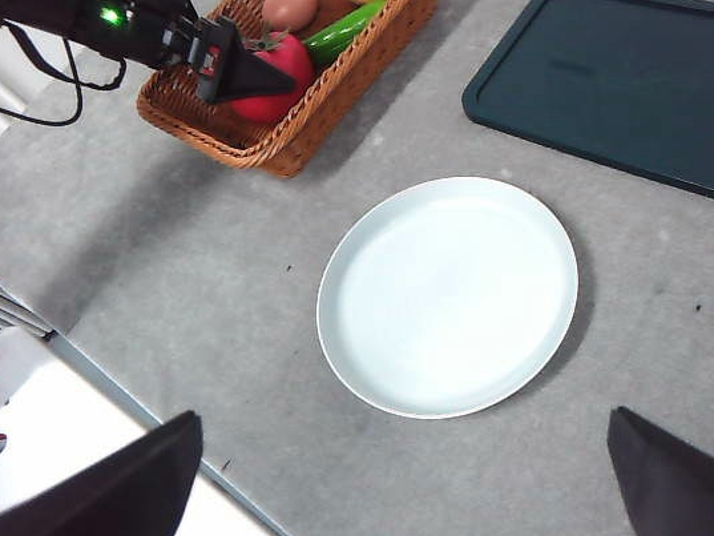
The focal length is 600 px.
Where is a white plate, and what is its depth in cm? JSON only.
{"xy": [450, 291], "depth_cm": 42.7}
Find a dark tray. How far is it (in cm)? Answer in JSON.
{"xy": [680, 92], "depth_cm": 44.1}
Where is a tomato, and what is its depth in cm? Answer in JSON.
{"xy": [283, 52], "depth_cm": 50.0}
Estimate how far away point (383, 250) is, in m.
0.46
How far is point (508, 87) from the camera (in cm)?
49.7
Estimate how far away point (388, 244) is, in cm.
46.3
